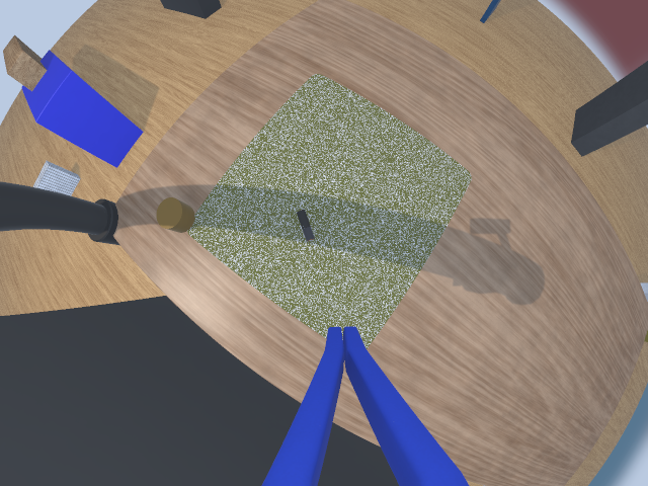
Measured against the claw, the cylinder lies left.
Aligning the claw with the point at column 180, row 221 in the tool frame takes 239 millimeters to the left and 36 millimeters up.
In the wrist camera image, pointing straight at the cylinder requires the gripper to move up.
The side of the gripper that the battery is on is the left.
For pointing at the battery, the required shift in the wrist image is up.
